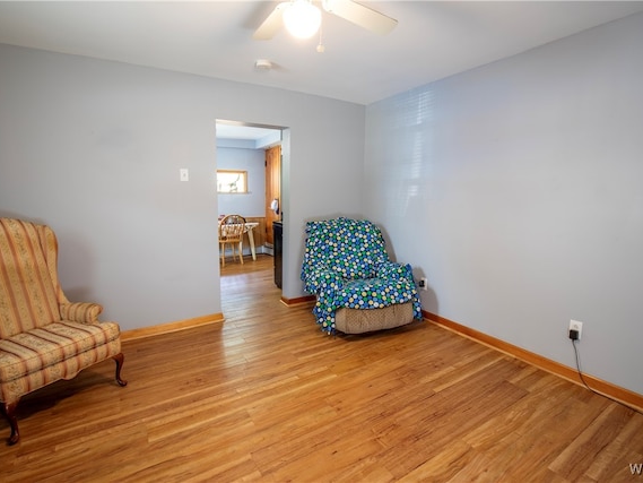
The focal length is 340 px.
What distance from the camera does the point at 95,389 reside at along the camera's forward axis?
219cm

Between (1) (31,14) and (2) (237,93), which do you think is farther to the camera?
(2) (237,93)

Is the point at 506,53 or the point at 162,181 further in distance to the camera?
the point at 162,181

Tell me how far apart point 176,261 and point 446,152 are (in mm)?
2601

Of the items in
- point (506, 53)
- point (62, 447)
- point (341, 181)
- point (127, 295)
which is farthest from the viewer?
point (341, 181)

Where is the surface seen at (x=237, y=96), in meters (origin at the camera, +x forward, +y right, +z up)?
(3.13, -0.77, 1.34)

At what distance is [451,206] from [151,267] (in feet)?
8.76

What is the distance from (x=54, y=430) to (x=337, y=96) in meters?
3.46

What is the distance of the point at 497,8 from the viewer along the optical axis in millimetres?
1795

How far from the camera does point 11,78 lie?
2.38 metres

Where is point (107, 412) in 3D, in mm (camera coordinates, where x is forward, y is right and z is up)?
(1972, -1216, -974)

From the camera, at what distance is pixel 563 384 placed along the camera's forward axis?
7.09 ft

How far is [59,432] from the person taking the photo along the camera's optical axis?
181cm

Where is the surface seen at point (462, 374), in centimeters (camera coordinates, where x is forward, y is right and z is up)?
(230, 99, -93)

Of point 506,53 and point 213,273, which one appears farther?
point 213,273

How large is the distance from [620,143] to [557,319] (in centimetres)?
119

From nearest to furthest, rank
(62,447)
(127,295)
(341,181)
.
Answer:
(62,447)
(127,295)
(341,181)

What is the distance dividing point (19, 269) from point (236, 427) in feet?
5.55

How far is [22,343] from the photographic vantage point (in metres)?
1.93

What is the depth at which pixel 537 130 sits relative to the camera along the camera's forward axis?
7.55ft

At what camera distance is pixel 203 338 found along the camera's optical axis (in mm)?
2918

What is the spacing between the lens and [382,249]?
136 inches

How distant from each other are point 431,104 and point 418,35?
3.36ft
